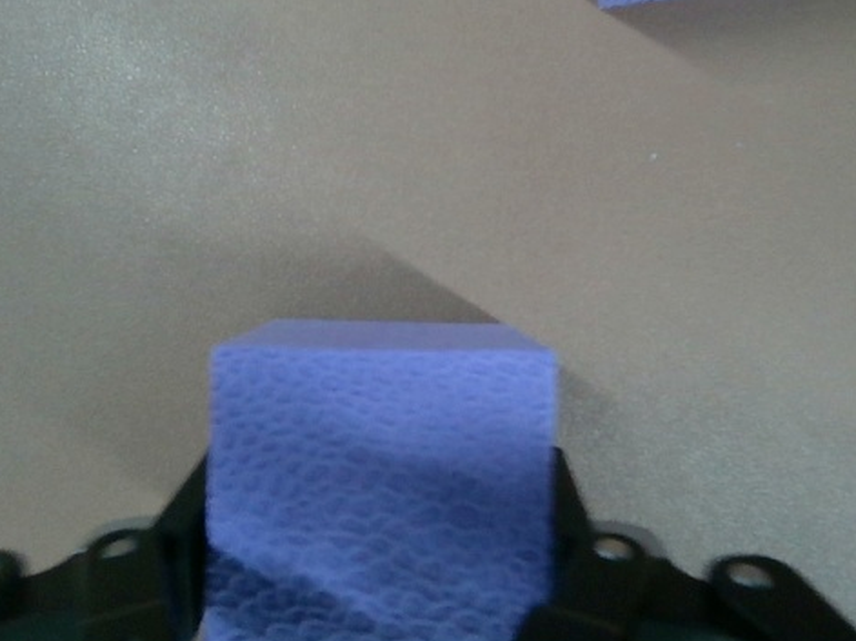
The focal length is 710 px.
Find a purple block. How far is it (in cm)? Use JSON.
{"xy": [380, 505], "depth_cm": 11.8}
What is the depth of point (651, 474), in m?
0.182
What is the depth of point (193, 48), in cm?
18.3
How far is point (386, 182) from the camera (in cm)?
18.3
